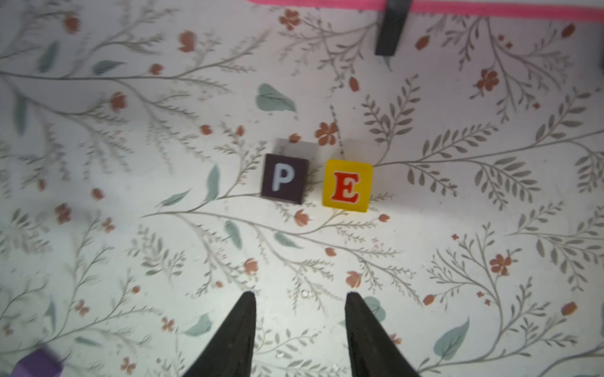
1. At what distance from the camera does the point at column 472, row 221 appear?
146 mm
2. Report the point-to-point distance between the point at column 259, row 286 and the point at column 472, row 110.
190 mm
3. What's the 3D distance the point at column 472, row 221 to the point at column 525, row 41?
111 mm
